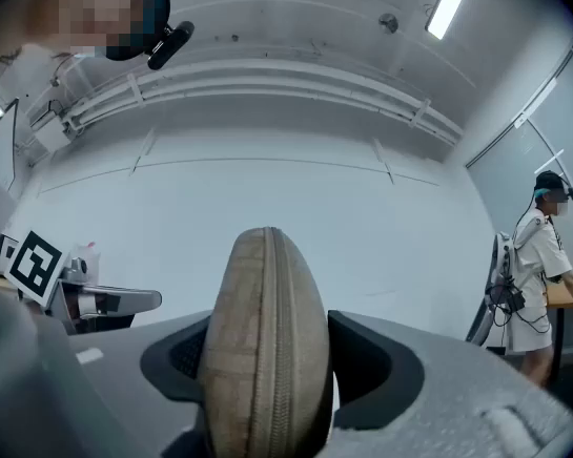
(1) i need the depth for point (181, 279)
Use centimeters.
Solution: 80.7 cm
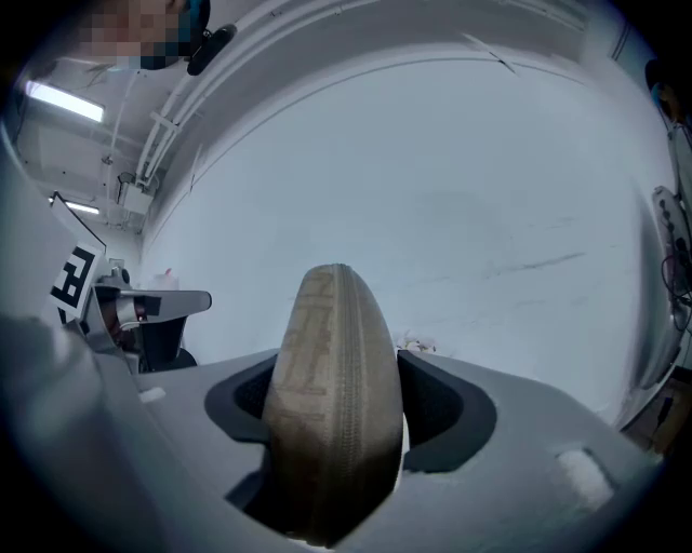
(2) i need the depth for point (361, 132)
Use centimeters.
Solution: 49.0 cm
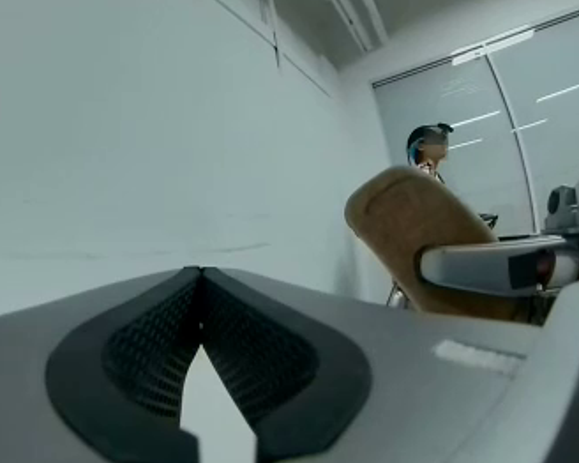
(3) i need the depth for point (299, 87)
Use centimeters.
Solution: 148.7 cm
